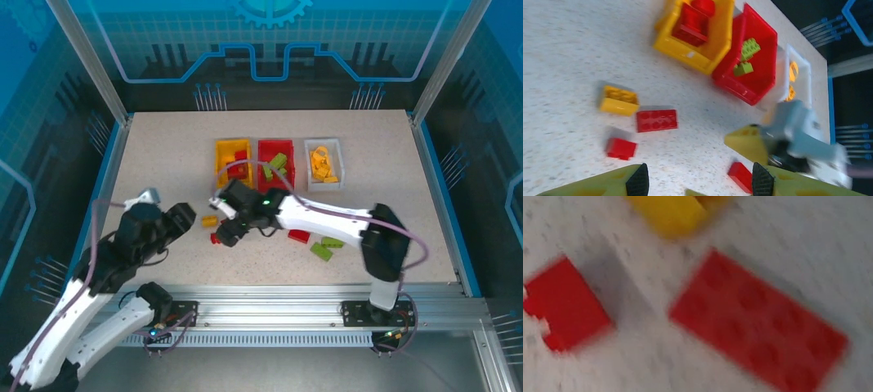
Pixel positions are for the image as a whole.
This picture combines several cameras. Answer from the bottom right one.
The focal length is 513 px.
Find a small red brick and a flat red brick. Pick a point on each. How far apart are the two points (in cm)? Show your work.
Small red brick: pixel (565, 305), depth ≈ 18.5 cm
Flat red brick: pixel (757, 324), depth ≈ 19.2 cm
Offset across the image ≈ 7.1 cm
Depth offset = 19.2 − 18.5 = 0.7 cm
Distance = √(offset across the image² + depth offset²) = √(7.1² + 0.7²) = 7.1 cm
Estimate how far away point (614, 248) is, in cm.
21.7
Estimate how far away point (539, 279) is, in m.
0.186
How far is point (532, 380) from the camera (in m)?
0.213
